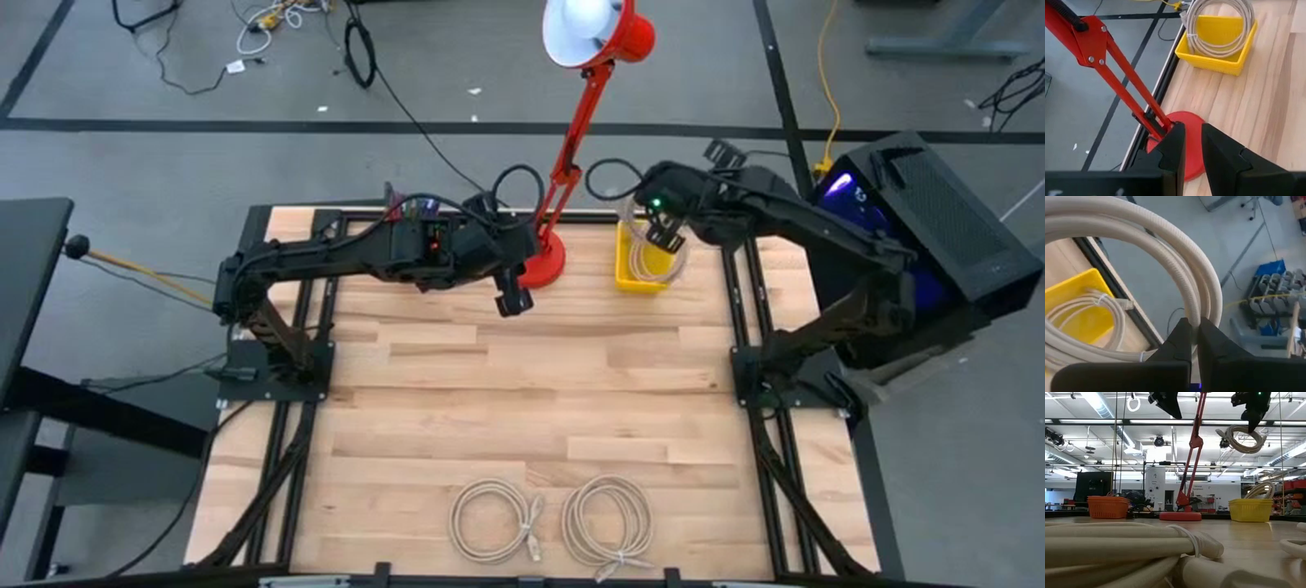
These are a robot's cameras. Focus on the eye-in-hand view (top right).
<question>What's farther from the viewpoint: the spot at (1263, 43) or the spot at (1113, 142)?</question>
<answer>spot at (1113, 142)</answer>
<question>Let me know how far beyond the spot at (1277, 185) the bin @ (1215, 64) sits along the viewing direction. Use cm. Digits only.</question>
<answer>37.3</answer>
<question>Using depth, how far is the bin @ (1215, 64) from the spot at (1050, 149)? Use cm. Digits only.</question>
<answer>203.7</answer>
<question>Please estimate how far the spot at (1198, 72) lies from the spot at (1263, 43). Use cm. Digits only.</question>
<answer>16.1</answer>
